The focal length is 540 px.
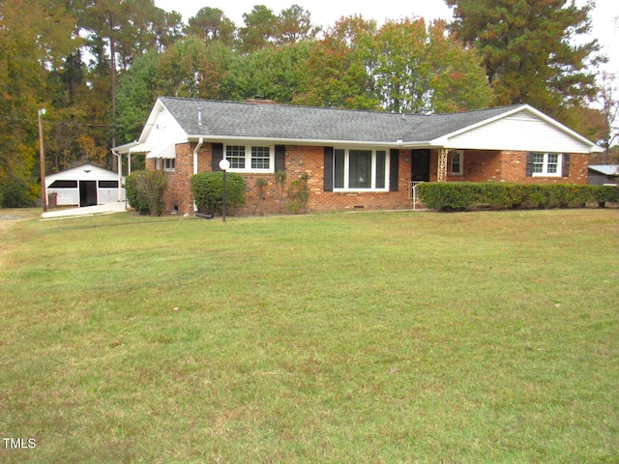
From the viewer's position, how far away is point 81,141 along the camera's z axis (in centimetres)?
4003

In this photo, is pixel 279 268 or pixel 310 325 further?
pixel 279 268

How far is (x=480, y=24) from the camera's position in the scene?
127ft

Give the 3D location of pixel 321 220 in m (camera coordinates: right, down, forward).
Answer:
(0.33, -0.30, 14.87)

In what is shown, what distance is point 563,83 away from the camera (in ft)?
124

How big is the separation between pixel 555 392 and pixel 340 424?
1563 millimetres

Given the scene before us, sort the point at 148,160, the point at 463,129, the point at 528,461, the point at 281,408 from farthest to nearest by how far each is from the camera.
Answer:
the point at 148,160, the point at 463,129, the point at 281,408, the point at 528,461

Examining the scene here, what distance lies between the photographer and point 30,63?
30.8 meters

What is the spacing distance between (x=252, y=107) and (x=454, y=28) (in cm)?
2500

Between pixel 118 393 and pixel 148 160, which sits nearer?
pixel 118 393

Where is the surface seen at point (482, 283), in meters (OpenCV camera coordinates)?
(2.19, 0.66, 6.89)

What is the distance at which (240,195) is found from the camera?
16484 mm

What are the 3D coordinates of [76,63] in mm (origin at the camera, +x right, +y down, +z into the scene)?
(-18400, -13351, 43000)

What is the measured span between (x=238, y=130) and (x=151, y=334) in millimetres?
13391

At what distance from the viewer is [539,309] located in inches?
225

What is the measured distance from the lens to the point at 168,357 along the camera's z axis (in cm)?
450

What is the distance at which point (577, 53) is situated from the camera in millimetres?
36594

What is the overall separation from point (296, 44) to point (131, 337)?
119 feet

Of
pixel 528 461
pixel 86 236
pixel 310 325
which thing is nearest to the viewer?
pixel 528 461

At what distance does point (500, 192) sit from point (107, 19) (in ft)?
121

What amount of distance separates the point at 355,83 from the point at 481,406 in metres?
31.3

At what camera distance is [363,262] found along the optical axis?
8391 millimetres

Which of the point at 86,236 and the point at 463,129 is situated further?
the point at 463,129
